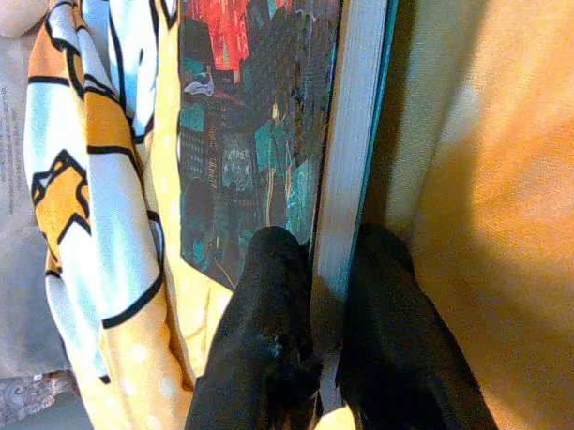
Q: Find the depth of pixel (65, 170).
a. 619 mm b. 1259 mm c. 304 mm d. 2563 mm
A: c.
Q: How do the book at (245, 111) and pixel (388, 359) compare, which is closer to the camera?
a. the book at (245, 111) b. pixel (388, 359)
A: b.
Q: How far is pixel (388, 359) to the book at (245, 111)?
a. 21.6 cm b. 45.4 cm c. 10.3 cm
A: c.
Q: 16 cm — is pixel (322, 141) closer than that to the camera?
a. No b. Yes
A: b.
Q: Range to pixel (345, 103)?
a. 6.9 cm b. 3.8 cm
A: a.
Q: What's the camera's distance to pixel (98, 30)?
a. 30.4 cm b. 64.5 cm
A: a.
